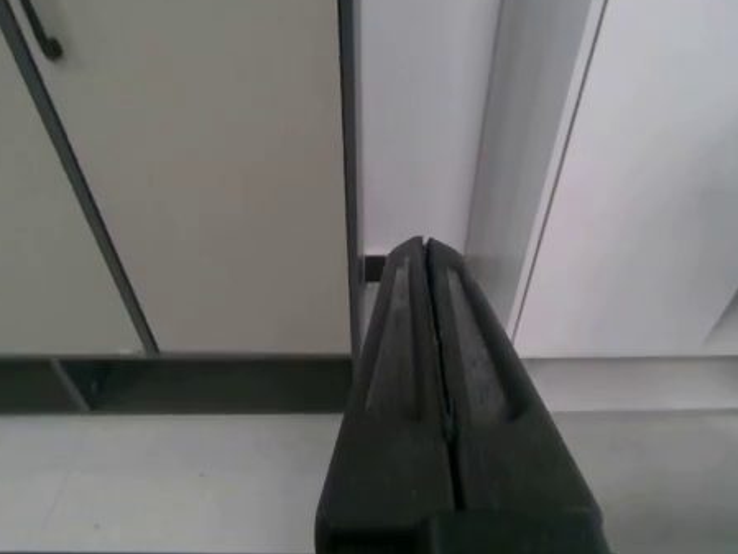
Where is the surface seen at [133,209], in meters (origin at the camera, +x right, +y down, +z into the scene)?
(-0.239, -0.068, 0.554)

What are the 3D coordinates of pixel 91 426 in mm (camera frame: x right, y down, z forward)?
(-413, 224, 806)

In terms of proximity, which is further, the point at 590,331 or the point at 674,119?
the point at 590,331

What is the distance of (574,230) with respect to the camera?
0.573m

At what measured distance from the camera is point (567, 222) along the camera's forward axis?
56.4 cm

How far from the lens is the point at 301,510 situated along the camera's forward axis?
0.720 meters

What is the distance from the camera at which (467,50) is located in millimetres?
726

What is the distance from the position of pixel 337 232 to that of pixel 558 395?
0.456 m

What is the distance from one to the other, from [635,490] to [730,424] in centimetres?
21.1

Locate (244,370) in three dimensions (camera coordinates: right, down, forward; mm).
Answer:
(-192, 146, 839)

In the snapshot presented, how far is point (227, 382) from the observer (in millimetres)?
828

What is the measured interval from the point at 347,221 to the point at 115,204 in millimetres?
236

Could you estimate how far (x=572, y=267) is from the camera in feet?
1.997

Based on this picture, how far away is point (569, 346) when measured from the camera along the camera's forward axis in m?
0.705

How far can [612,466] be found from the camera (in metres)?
0.761

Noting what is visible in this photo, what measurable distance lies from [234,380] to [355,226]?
1.273ft

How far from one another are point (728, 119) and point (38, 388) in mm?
947

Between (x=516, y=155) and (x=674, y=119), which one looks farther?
(x=516, y=155)

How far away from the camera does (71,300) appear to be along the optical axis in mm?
643

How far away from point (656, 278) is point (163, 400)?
0.698 m

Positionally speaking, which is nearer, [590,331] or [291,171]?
[291,171]
